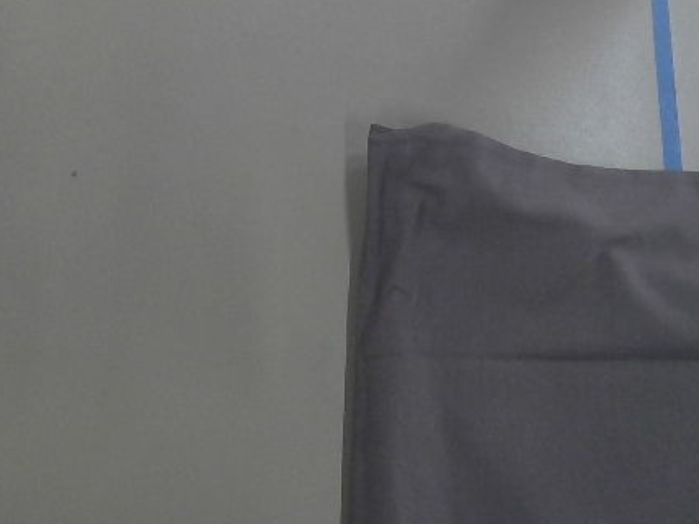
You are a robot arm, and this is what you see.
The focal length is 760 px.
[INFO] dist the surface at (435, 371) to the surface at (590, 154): 14 centimeters
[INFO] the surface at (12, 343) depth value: 33 centimeters
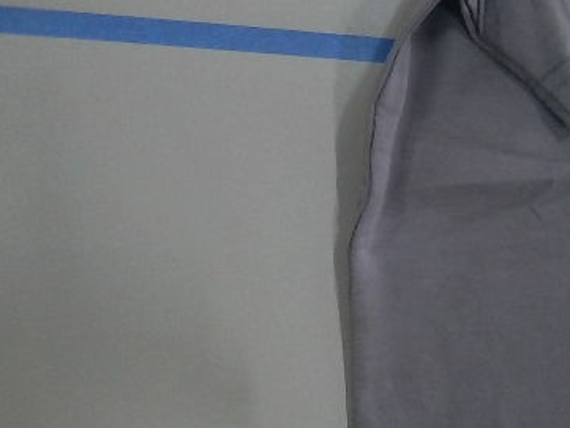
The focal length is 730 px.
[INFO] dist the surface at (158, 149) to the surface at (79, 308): 6 centimeters
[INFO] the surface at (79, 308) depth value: 25 centimeters
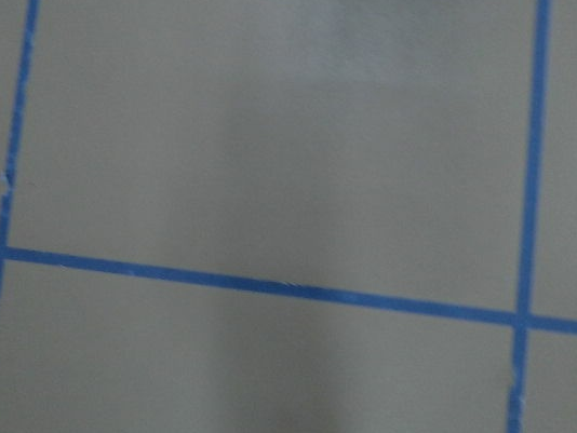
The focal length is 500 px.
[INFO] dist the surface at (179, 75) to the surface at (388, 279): 23 centimeters
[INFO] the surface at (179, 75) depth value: 39 centimeters
